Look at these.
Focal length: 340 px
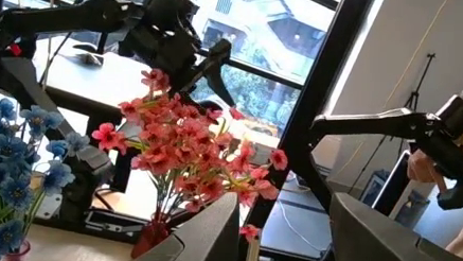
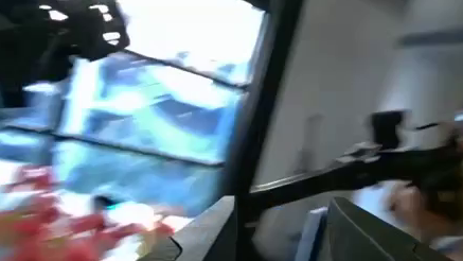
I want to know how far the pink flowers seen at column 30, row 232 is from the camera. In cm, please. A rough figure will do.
approximately 30 centimeters

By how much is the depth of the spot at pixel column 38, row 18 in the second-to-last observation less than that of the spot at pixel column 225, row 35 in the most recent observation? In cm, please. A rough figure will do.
234 centimeters

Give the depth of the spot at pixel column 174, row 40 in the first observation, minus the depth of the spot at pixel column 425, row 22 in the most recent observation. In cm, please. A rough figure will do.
-239 centimeters

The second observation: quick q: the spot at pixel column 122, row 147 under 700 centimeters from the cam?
yes

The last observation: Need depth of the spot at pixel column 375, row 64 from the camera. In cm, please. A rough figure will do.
approximately 309 centimeters

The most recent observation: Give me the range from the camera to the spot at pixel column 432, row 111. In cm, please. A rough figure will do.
approximately 293 centimeters

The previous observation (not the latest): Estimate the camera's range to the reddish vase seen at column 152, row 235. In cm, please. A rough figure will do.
approximately 69 centimeters

